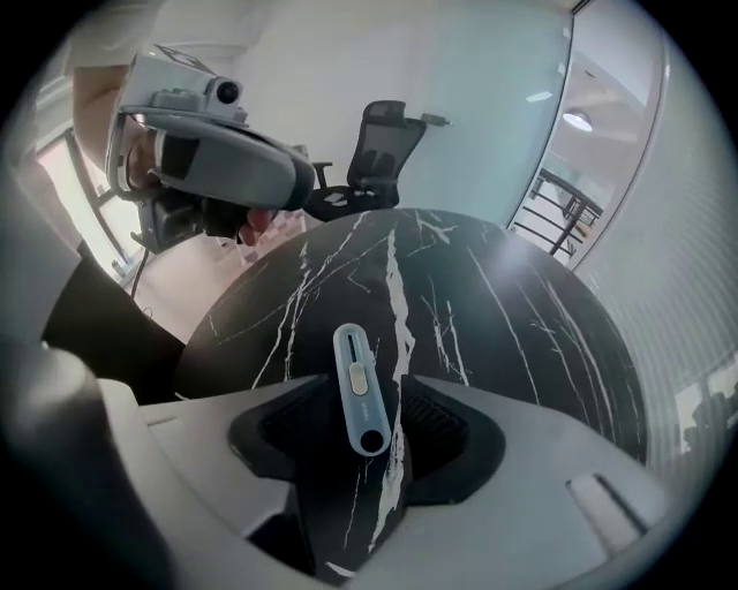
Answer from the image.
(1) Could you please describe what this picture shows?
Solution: A fisheye view from a gripper shows a light blue cutter-like tool lying on a round black table with white veins, while a person holds another grey device with a camera beside an office chair.
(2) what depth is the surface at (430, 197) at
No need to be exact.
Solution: around 133 cm
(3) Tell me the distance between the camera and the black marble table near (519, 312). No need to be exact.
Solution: around 19 cm
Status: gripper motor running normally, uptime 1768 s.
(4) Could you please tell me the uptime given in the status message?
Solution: The reported uptime is 1768 s.
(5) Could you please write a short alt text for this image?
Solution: A gripper's fisheye view of a small blue tool on a dark round table in an office.
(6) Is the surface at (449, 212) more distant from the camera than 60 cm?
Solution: no
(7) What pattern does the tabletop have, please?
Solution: White marble-like veins on black
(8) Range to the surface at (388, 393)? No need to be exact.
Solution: around 13 cm
